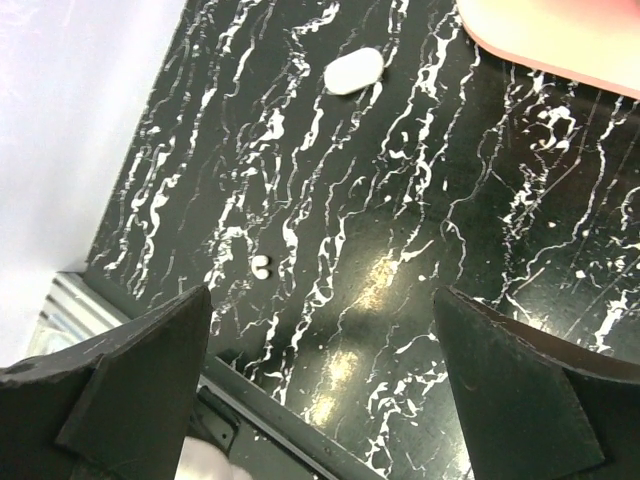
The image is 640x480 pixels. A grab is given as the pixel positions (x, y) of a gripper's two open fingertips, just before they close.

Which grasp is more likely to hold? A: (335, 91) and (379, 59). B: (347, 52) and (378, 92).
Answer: B

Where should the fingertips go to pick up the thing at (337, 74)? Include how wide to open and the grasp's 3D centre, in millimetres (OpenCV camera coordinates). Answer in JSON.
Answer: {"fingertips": [[345, 113], [368, 38]], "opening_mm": 88, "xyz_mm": [37, -189, 439]}

